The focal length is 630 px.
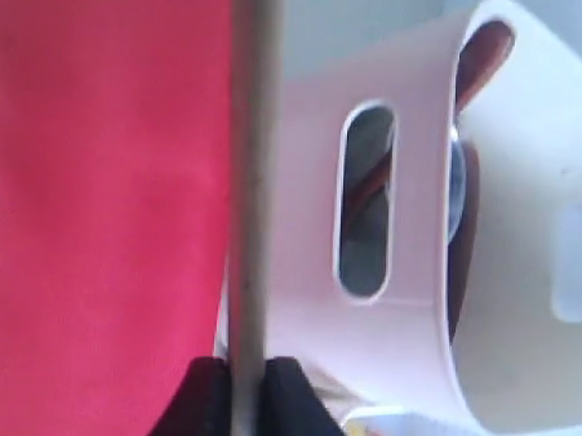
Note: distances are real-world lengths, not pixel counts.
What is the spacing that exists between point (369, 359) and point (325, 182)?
76 millimetres

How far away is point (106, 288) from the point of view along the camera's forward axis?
0.28m

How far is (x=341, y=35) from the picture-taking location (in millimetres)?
430

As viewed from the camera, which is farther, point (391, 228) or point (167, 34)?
point (167, 34)

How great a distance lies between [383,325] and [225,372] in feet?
0.49

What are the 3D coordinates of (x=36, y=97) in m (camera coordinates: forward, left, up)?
(0.262, 0.107, 0.051)

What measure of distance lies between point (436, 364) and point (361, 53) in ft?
0.45

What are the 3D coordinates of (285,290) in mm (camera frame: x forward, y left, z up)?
(286, 2, -33)

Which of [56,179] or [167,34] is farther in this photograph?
[167,34]

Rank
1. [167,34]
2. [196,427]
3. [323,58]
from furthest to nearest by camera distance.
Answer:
1. [323,58]
2. [167,34]
3. [196,427]

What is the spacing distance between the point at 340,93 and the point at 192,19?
94 mm

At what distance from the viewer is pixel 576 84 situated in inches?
14.36

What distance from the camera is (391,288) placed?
245 millimetres

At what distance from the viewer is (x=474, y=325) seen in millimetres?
457

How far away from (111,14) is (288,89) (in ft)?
0.29

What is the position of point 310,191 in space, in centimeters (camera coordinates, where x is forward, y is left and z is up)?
(28.3, -0.8, 1.2)

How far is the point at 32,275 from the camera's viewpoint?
0.26 m

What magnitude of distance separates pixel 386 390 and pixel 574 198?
0.25m

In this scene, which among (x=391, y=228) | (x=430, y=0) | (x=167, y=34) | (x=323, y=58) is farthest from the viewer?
(x=430, y=0)

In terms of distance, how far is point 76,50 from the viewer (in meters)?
0.28

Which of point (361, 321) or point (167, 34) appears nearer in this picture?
point (361, 321)

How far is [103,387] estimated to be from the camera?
27.9cm

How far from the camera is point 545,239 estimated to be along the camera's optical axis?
17.81 inches
